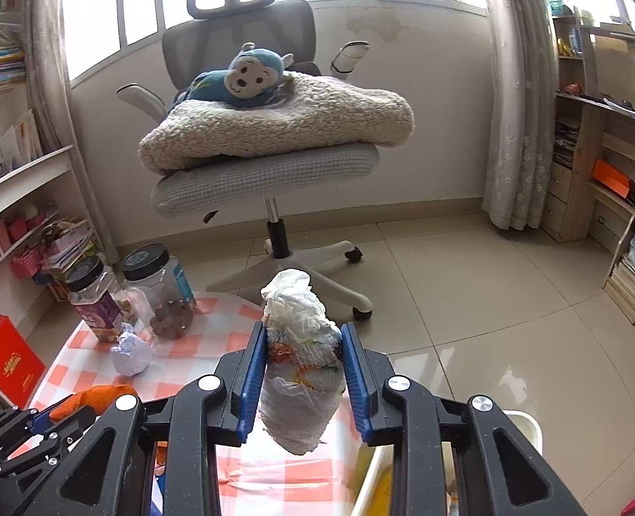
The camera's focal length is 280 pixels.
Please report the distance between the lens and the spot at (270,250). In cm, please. 106.8 centimeters, roughly.
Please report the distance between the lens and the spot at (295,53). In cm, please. 72.9 centimeters, roughly.
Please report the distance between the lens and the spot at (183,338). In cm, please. 46.6 centimeters, roughly.
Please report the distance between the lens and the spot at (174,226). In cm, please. 129.7 centimeters, roughly.
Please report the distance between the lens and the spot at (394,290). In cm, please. 92.3 centimeters, roughly.
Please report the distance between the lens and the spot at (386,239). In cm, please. 120.8 centimeters, roughly.
